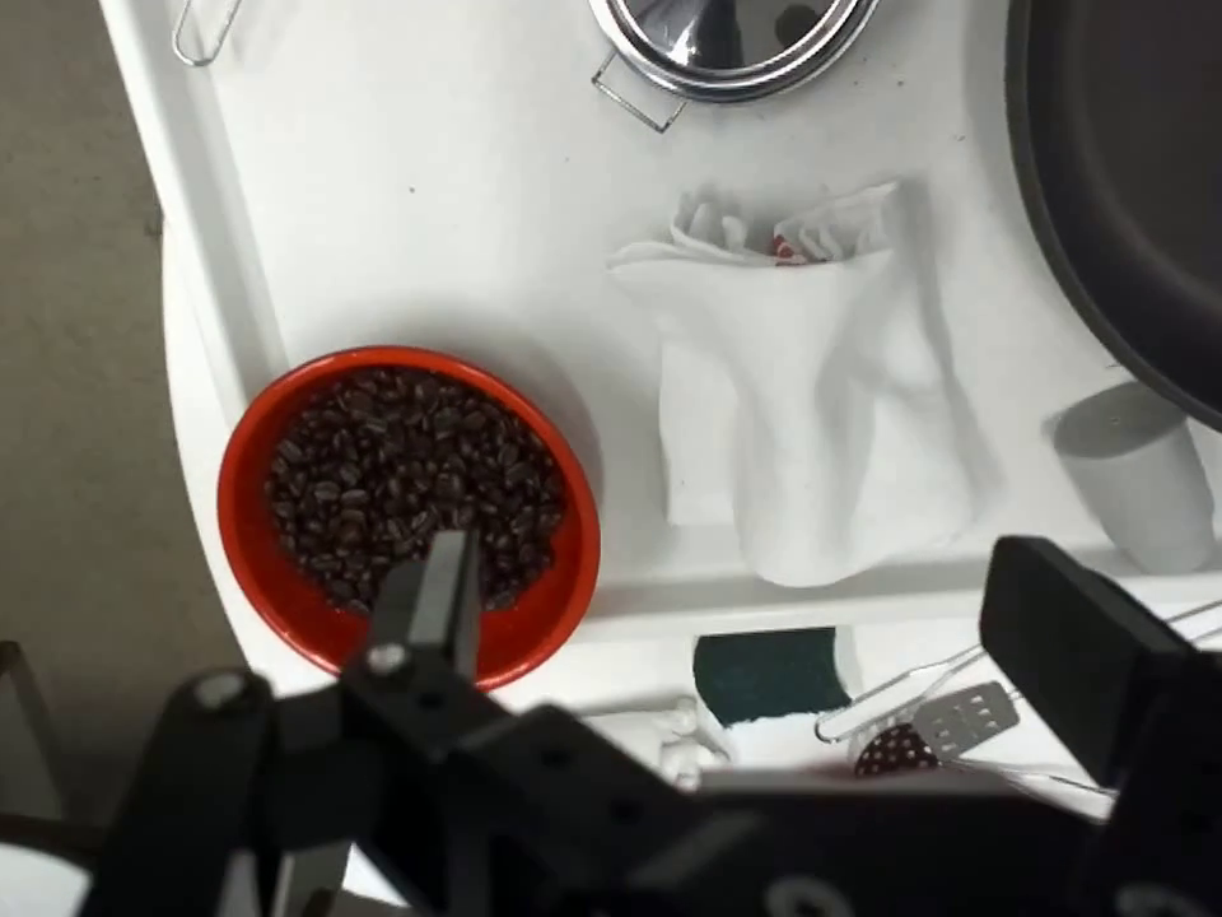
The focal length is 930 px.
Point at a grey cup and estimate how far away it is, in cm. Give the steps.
Position in the image: (1142, 478)
Endpoints: (1096, 394), (1197, 569)
Apparent size = √((1197 − 1096)² + (569 − 394)²) = 202 px
Real size ≈ 7.9 cm
Depth = focal length × real size ÷ apparent size = 930 × 7.9 ÷ 202 = 36.4 cm
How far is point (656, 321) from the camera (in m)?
0.392
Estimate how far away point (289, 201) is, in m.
0.405
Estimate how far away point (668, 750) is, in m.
0.469
